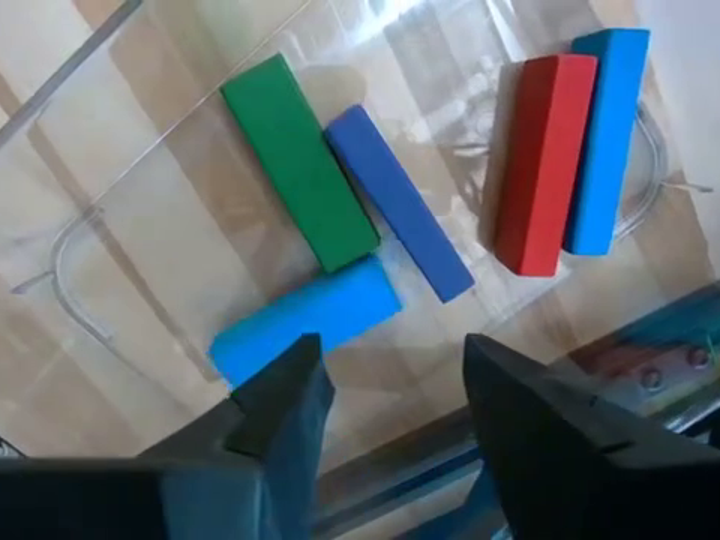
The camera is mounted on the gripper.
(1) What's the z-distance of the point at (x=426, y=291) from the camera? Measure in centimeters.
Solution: Around 20.6 cm
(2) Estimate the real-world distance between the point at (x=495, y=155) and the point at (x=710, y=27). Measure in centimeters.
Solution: Around 9.1 cm
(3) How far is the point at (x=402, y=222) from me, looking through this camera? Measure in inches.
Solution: Around 6.5 in
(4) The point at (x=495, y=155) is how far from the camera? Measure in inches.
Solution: Around 7.4 in
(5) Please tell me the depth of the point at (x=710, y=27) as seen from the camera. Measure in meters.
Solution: Around 0.181 m
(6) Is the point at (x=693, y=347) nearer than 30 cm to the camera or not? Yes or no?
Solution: Yes
